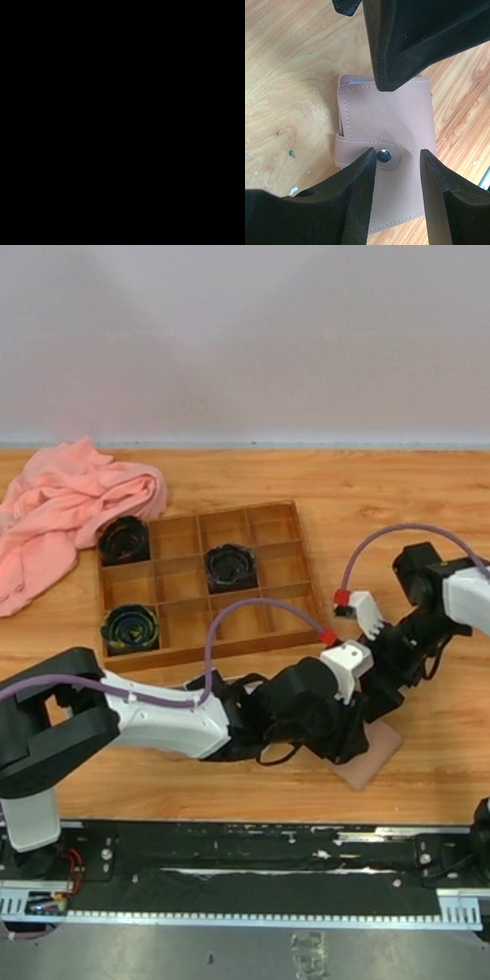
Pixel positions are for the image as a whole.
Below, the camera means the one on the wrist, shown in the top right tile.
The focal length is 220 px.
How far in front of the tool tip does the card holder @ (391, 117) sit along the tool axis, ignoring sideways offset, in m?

Close to 0.024 m.

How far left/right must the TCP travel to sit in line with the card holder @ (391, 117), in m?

For the card holder @ (391, 117): 0.004 m left.

